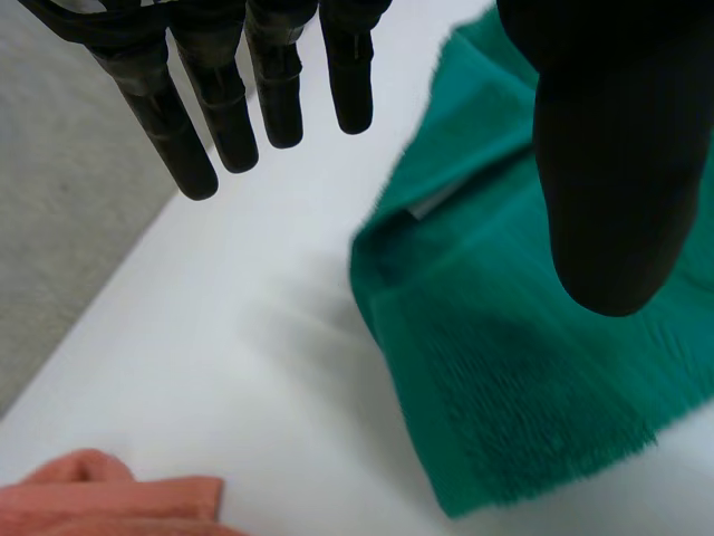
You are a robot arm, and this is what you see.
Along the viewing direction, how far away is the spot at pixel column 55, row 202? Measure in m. 0.495 m
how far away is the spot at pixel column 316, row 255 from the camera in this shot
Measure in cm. 29.5 cm
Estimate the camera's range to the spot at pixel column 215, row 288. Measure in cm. 35.4 cm
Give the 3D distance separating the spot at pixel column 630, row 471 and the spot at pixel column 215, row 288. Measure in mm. 301 mm
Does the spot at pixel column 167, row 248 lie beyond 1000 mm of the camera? no
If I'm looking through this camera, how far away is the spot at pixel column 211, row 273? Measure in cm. 37.5 cm
